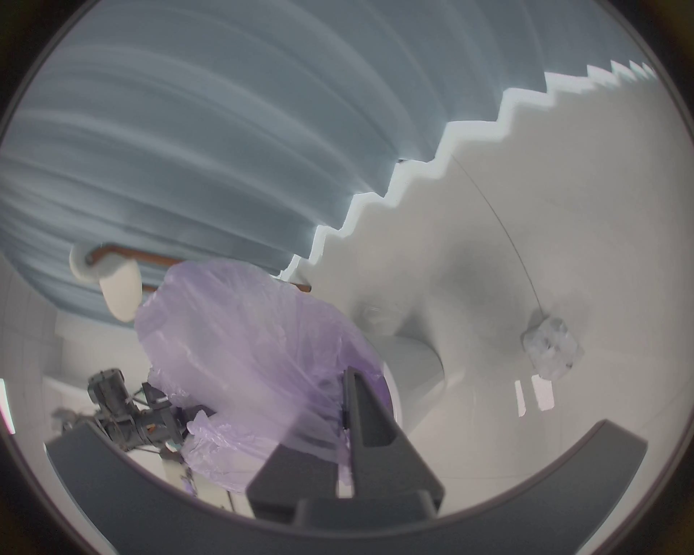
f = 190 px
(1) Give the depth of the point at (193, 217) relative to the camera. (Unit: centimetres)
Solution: 43.5 cm
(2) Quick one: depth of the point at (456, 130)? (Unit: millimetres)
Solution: 381 mm
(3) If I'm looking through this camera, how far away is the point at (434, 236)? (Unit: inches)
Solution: 16.0 in
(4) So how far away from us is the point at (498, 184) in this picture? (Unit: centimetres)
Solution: 30.8 cm
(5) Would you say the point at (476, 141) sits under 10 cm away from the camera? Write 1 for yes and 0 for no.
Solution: 0
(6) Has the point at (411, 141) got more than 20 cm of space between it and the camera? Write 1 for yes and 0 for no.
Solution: 1
